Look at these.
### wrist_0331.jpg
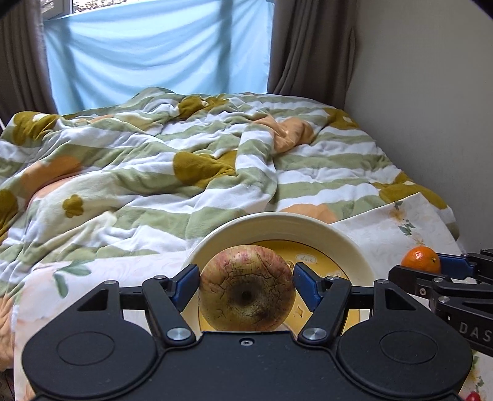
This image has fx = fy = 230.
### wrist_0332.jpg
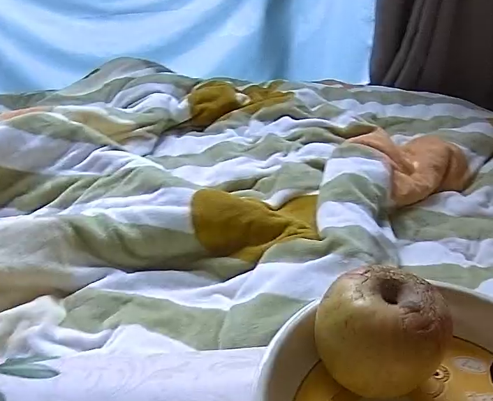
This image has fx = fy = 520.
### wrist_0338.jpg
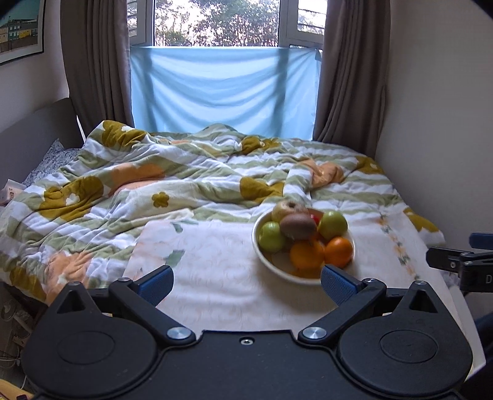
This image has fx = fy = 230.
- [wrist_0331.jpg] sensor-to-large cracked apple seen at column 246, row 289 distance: 12.8cm
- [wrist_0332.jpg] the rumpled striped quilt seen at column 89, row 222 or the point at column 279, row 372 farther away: the rumpled striped quilt seen at column 89, row 222
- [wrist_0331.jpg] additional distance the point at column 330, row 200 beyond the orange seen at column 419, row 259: 39.8cm
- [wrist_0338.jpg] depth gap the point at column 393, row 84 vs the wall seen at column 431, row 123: 24.0cm
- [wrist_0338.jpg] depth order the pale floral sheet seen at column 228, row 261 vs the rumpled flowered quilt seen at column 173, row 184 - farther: the rumpled flowered quilt
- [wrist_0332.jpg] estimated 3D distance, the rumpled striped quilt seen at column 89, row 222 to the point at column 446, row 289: 48.7cm
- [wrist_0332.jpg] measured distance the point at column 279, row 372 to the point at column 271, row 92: 93.6cm
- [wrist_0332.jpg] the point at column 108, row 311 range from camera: 58.1cm
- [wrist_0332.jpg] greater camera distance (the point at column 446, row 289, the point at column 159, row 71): the point at column 159, row 71
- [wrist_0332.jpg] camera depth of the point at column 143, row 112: 99.5cm
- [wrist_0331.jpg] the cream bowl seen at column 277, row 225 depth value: 24.9cm
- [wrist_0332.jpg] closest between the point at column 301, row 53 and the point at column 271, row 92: the point at column 271, row 92
